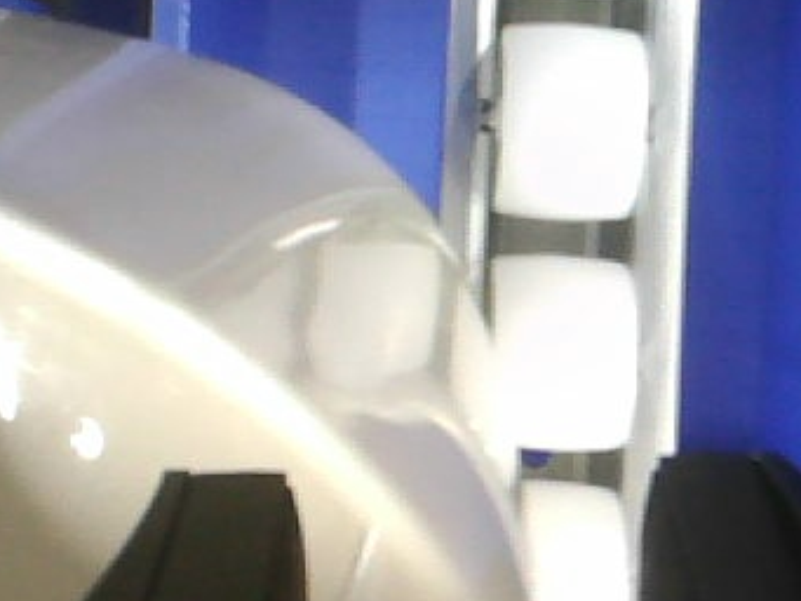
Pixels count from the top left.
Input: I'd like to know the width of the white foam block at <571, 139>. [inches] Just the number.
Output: 1
